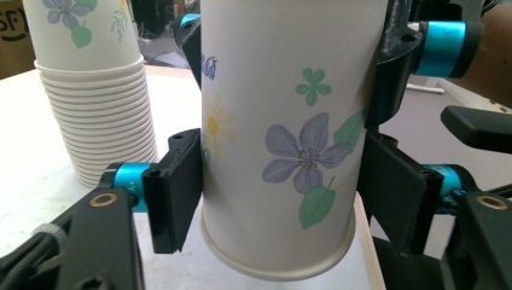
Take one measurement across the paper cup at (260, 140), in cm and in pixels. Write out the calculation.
Actual size ≈ 5.1 cm
Edges: (203, 140), (364, 140)
Size in pixels = 364 - 203 = 161 px
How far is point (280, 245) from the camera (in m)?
0.09
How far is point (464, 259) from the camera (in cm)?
6.3
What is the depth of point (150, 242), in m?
0.18
